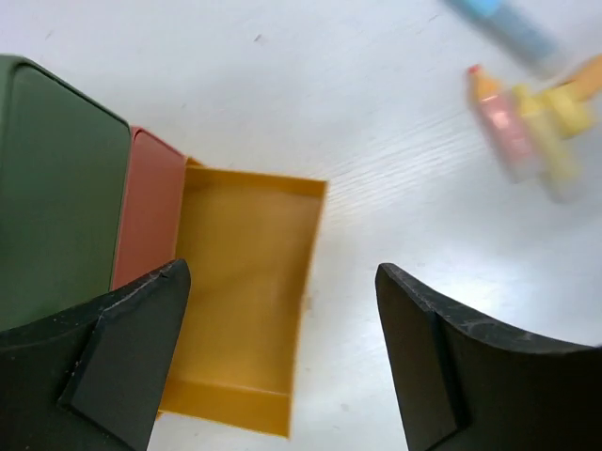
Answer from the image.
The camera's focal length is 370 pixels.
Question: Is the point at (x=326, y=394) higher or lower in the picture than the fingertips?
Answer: Lower

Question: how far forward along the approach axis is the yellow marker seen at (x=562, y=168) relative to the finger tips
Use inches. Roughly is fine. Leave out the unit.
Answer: 6

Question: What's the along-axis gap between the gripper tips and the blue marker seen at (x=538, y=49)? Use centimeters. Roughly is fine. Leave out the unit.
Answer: 24

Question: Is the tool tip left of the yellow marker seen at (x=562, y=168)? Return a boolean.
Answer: True

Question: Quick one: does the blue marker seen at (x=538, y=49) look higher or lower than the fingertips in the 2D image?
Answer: Higher

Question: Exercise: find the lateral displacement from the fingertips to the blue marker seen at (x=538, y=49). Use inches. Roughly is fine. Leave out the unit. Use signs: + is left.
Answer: -8

